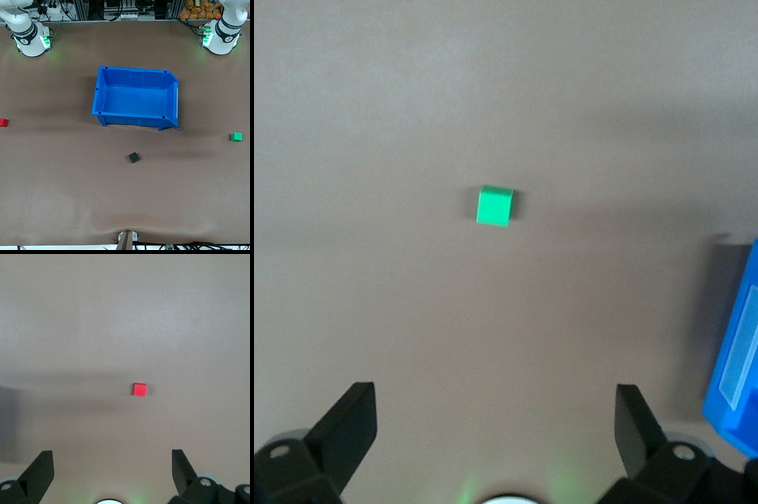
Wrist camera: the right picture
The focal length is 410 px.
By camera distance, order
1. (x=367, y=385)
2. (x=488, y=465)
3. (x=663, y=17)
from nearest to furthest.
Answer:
(x=367, y=385)
(x=663, y=17)
(x=488, y=465)

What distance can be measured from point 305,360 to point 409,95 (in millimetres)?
394

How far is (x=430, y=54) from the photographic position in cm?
41.8

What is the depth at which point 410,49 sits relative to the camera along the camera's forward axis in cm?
41.8

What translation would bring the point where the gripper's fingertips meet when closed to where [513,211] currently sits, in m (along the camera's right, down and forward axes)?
(0.012, -0.111, 0.310)

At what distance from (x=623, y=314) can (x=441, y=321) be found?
0.24 m

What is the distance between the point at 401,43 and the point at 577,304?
353 millimetres

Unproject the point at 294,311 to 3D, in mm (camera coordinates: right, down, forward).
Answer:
(-282, 79, 550)

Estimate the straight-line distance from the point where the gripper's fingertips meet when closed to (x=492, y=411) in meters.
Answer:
0.46

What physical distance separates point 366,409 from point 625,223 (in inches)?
15.11

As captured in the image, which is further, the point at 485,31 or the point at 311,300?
the point at 311,300

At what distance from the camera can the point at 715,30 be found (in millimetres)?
386

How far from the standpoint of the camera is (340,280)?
0.53 meters

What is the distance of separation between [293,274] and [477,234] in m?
0.25

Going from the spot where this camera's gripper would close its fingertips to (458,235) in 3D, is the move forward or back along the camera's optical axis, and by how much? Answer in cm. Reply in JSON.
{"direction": "forward", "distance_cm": 32.7}

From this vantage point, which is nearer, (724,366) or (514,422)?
(724,366)

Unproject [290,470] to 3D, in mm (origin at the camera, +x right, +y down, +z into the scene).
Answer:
(-52, 53, 99)

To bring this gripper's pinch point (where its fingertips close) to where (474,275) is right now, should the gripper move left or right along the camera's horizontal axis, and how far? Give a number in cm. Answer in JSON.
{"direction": "left", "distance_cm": 3.4}

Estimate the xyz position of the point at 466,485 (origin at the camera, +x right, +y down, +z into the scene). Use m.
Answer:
(-0.063, 0.377, 0.650)

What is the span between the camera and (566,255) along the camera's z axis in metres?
0.49

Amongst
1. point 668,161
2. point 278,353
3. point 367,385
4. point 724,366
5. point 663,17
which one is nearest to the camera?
point 367,385

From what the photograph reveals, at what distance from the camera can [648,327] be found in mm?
515

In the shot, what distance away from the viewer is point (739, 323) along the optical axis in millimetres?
454

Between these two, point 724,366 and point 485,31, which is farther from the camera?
point 724,366

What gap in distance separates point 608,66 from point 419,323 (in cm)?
38.1

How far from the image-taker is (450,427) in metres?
0.60

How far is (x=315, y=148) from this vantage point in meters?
0.47
